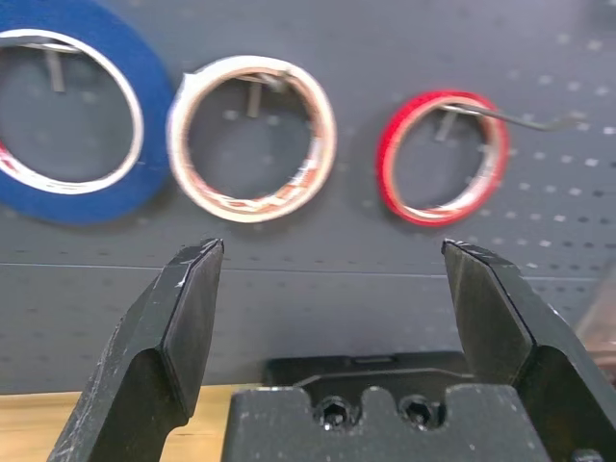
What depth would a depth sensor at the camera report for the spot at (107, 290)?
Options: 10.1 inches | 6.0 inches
10.1 inches
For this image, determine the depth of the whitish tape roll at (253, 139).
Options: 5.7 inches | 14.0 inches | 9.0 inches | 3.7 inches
9.0 inches
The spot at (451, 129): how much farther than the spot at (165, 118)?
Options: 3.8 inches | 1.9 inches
1.9 inches
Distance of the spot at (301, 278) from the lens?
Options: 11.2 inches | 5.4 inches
11.2 inches
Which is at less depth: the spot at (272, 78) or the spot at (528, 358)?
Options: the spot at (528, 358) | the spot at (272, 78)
the spot at (528, 358)
